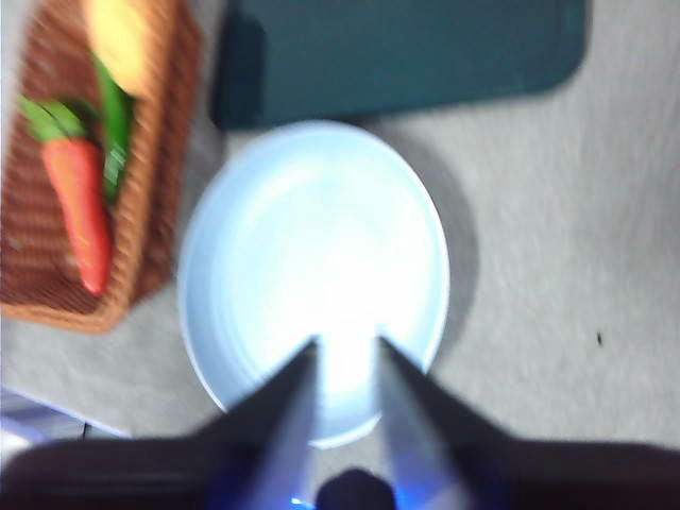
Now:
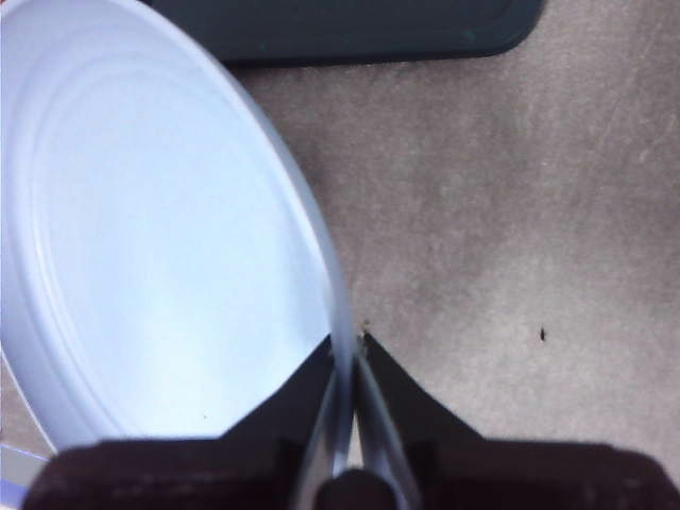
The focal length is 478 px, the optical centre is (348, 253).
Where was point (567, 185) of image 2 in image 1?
[616, 202]
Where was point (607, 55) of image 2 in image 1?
[646, 89]
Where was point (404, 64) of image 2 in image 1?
[466, 109]
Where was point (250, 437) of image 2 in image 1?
on the gripper
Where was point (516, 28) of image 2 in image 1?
[562, 72]
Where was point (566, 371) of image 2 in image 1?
[624, 372]
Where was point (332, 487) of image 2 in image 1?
on the gripper
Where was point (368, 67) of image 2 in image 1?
[436, 114]
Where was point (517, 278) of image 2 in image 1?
[573, 287]
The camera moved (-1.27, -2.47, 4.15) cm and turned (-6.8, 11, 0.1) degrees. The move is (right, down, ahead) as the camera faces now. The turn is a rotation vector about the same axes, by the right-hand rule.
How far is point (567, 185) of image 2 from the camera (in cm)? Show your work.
Match in image 1: (616, 202)
Lens distortion: small
Corrected for the turn = (616, 202) rotated by (6.8, -11, -0.1) degrees = (509, 150)
Shift in x = 509 − 567 = -58 px
Pixels from centre = 509 − 348 = 161 px
Depth = (focal length × move right − pixels from centre × move ahead) / shift = (478 × (-1.27) − 161 × 4.15) / (-58) = (-607.06 − 668.15) / (-58) = -1275.21 / (-58) = 22.0 cm
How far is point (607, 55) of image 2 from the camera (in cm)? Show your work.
Match in image 1: (646, 89)
Lens distortion: small
Corrected for the turn = (646, 89) rotated by (6.8, -11, -0.1) degrees = (541, 41)
Shift in x = 541 − 607 = -66 px
Pixels from centre = 541 − 348 = 193 px
Depth = (focal length × move right − pixels from centre × move ahead) / shift = (478 × (-1.27) − 193 × 4.15) / (-66) = (-607.06 − 800.95) / (-66) = -1408.01 / (-66) = 21.3 cm
